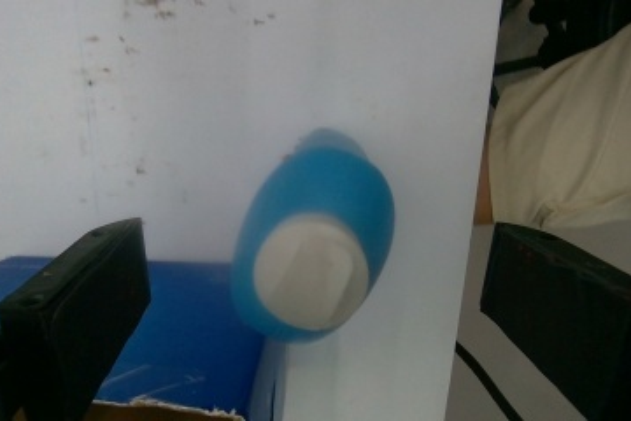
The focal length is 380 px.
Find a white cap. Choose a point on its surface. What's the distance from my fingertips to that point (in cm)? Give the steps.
Where the fingertips would meet: at (307, 236), depth ≈ 11.4 cm
White cap: at (311, 272), depth ≈ 10.9 cm
Ahead = object depth - fingertip depth = 10.9 - 11.4 = -0.5 cm
Right of the fingertips ≈ 0.1 cm
Down from the fingertips ≈ 1.0 cm
Distance = sqrt(ahead^2 + right^2 + down^2) = sqrt((-0.5)^2 + 0.1^2 + 1.0^2) = 1.1 cm
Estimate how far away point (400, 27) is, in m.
0.253
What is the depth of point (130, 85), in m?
0.277
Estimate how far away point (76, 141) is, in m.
0.292
